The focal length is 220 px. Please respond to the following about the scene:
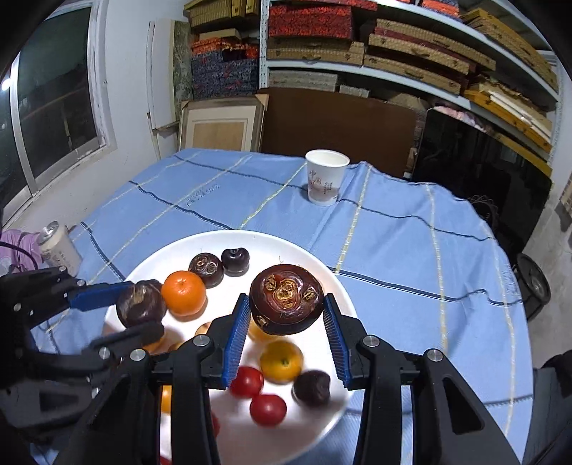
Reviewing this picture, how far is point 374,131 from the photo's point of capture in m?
0.978

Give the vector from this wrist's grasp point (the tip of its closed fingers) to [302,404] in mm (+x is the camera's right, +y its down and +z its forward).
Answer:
(11, 95, 17)

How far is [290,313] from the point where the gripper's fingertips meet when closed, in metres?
0.021

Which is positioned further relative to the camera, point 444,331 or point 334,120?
point 334,120

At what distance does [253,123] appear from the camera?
111.8cm

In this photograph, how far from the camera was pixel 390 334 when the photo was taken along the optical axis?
0.210m

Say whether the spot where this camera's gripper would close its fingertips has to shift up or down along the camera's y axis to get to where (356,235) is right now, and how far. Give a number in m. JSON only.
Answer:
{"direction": "up", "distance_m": 0.050}

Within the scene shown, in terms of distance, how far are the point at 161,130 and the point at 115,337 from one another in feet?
5.175

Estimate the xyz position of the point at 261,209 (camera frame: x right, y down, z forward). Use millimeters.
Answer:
(-44, -59, 372)

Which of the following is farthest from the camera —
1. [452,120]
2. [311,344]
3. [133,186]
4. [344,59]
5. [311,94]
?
[311,94]

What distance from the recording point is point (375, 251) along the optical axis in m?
0.304

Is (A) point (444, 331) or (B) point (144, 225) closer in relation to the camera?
(A) point (444, 331)

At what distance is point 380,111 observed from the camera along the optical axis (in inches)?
35.68

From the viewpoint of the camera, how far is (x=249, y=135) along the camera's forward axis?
1152mm

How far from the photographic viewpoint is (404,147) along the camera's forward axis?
0.961 meters

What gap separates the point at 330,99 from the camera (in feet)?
3.166

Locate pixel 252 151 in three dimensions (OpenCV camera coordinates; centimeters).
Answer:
(-20.1, -53.9, 118.9)

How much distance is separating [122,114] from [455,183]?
75.30 inches

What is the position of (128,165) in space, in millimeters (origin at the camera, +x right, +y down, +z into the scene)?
(-1010, -497, 1067)

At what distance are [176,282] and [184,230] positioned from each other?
0.154 metres

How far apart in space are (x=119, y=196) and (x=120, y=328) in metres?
0.350

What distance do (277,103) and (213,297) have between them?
3.904ft

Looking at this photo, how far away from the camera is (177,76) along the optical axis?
1.056m

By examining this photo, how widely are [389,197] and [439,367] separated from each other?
1.354ft

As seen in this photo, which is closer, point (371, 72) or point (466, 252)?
point (466, 252)

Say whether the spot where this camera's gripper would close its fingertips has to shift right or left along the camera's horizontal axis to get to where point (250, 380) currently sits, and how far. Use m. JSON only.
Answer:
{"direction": "left", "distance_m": 0.030}

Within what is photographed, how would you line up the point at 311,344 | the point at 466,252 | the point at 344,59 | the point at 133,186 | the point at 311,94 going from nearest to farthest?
1. the point at 311,344
2. the point at 466,252
3. the point at 133,186
4. the point at 344,59
5. the point at 311,94
